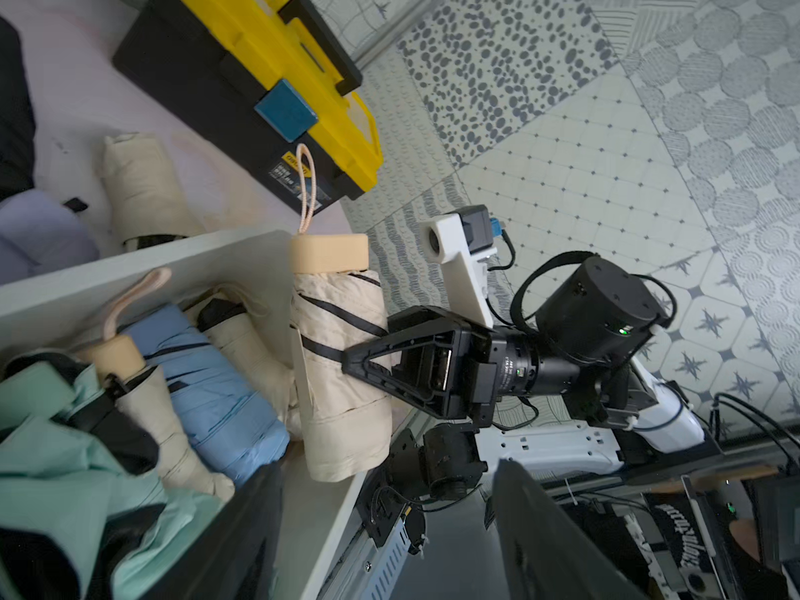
[request] The cream fabric near (147, 403) sits on which side of the fingers, left or right? Tell me briefly.
[reply] Should be left.
[request] How far forward must the end effector still travel before its fingertips come level with the cream fabric near (147, 403)? Round it. Tell me briefly.
[reply] 4 inches forward.
